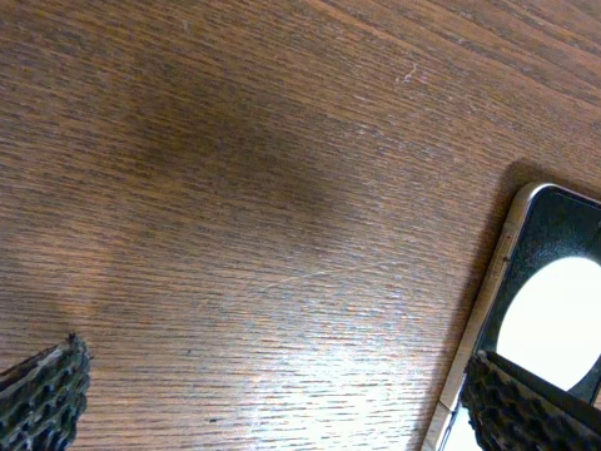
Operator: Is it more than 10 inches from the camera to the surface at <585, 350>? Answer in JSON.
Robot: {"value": false}
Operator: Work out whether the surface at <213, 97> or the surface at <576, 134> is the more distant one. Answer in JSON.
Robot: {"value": "surface at <576, 134>"}
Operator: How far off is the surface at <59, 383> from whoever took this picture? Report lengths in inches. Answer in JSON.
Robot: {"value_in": 3.2}
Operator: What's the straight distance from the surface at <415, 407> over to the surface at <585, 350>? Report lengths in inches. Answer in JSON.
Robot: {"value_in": 2.9}
